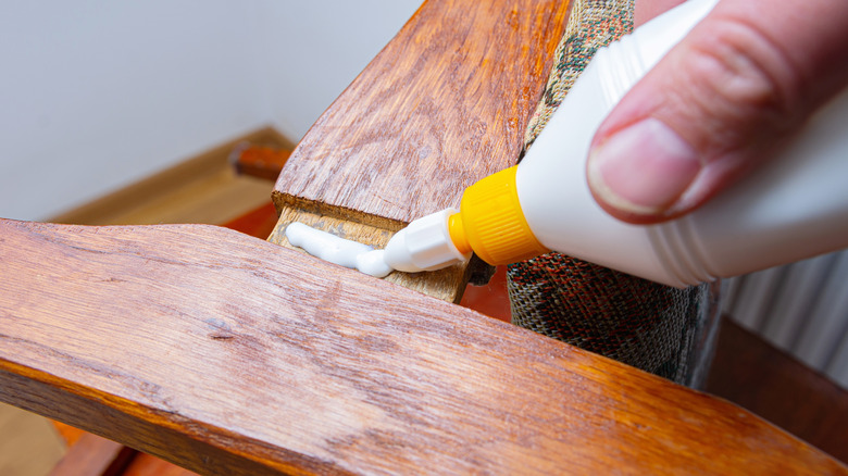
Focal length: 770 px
As for the spot at <668, 32> and the bottle nozzle located at <425, 245>, the farther away is the bottle nozzle located at <425, 245>.
In this image, the depth of the yellow bottle cap located at <494, 222> is roughly 23 cm.
In camera coordinates, the spot at <471, 375> has a depth of 22 cm.
The distance from the camera to the spot at <748, 239> is 18 cm.
